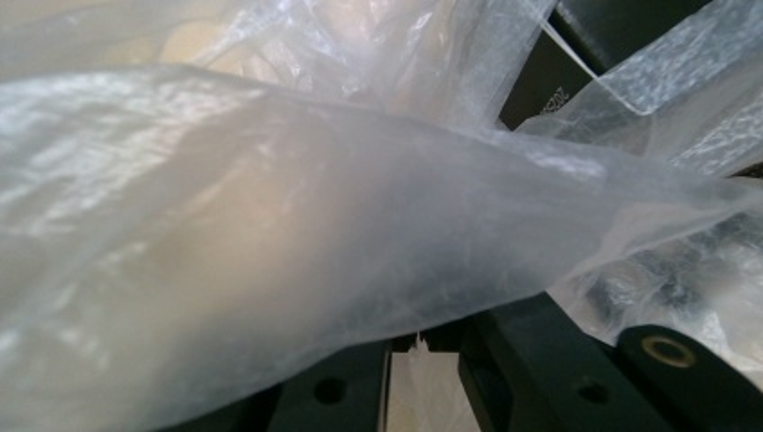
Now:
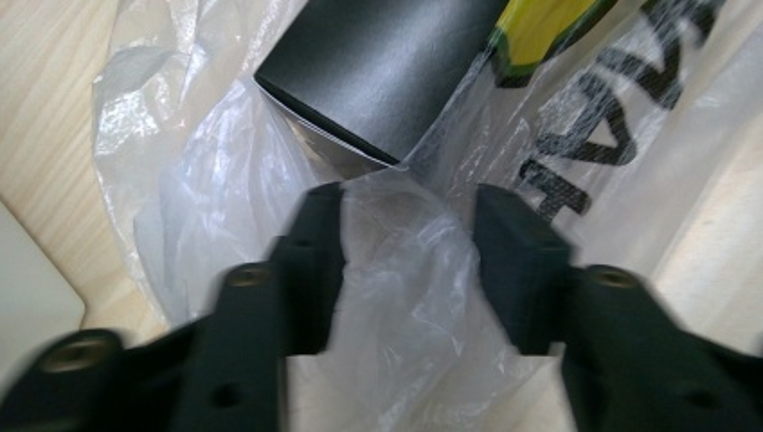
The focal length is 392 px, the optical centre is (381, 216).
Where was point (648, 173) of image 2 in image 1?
out of view
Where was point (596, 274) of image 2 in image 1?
on the gripper
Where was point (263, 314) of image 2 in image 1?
on the gripper
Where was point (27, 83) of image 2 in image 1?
out of view
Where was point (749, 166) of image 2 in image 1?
out of view
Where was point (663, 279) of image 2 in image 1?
out of view
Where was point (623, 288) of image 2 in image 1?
on the gripper
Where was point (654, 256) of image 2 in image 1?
out of view
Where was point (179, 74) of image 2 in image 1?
out of view
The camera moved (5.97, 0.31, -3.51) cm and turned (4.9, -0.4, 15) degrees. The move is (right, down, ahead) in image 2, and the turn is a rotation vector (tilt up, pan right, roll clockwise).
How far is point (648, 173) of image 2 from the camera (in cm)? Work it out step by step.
Same point in image 1: out of view, so can't triangulate
Depth by eye ≈ 13.0 cm
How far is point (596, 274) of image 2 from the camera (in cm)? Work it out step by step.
Same point in image 1: it moves with the camera, so can't triangulate
Depth by eye ≈ 7.4 cm
